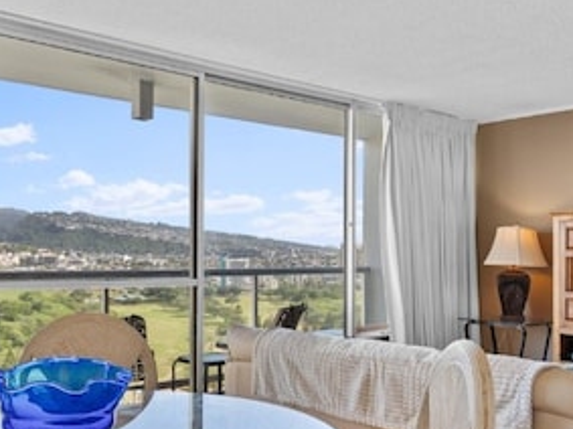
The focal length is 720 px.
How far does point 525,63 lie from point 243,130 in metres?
1.88

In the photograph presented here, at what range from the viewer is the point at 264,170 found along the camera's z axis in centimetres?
514

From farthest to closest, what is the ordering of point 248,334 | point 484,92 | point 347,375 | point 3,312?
point 484,92
point 3,312
point 248,334
point 347,375

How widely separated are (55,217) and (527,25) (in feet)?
8.97

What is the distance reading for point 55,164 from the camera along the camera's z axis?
4083mm

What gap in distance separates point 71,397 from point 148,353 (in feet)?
3.07

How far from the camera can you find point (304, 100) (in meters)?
5.42

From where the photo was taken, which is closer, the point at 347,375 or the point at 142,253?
the point at 347,375

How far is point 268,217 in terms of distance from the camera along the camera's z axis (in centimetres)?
512

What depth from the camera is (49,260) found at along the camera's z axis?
4.00 meters

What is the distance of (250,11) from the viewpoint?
3.65 meters

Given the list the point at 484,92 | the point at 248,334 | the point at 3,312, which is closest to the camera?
the point at 248,334

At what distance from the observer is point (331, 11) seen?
364 centimetres

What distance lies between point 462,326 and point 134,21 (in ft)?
12.6

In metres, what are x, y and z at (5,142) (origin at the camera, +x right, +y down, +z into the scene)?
(-1.49, -0.37, 3.89)

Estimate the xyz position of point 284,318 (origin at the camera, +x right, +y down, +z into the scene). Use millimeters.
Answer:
(-13, 671, 4568)

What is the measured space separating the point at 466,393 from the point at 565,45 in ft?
11.0

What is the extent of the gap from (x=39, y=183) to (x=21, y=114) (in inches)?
14.9

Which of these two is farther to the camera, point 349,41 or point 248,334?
point 349,41

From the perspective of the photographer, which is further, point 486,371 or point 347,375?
point 347,375

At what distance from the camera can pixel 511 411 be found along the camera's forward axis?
2.02 metres

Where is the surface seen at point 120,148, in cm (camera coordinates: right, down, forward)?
(-99, -38, 437)

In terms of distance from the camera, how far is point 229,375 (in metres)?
3.09
